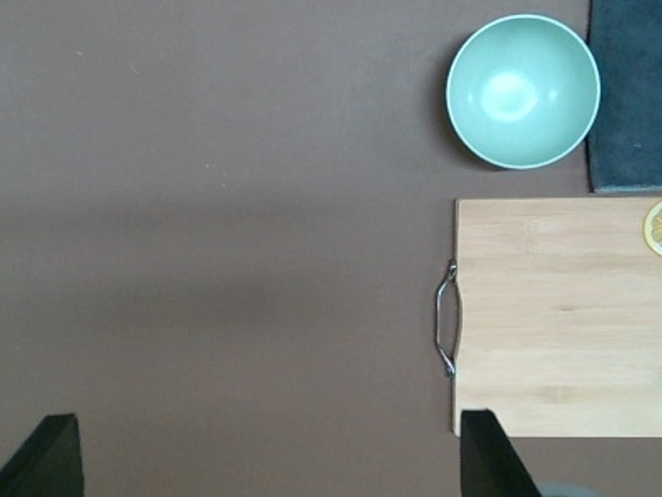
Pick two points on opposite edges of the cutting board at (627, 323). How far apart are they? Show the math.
Physical size ≈ 23.5 cm
Edge pixels: (626, 436), (630, 198)
Size in pixels = √((630 − 626)² + (436 − 198)²) = 238 px
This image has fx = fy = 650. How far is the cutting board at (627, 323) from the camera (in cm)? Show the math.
Distance = focal length × physical size / size in pixels = 650 × 23.5 / 238 = 64.2 cm
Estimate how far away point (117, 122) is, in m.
0.623
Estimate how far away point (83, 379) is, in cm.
65.0
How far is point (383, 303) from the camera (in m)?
0.632
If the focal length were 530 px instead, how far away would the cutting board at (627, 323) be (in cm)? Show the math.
Distance = focal length × physical size / size in pixels = 530 × 23.5 / 238 = 52.3 cm
